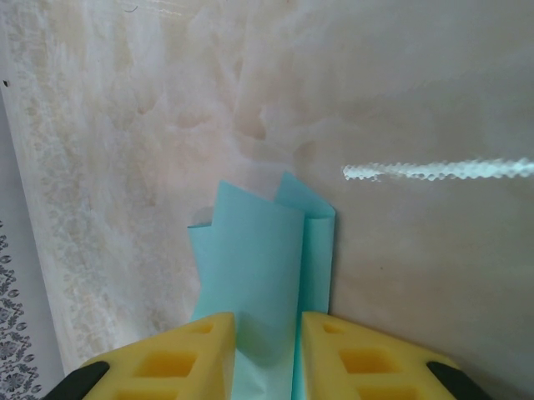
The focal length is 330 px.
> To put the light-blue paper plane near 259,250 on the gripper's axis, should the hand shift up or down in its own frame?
Move the gripper up.
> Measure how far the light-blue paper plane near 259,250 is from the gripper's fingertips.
I'd put it at 2.3 centimeters.
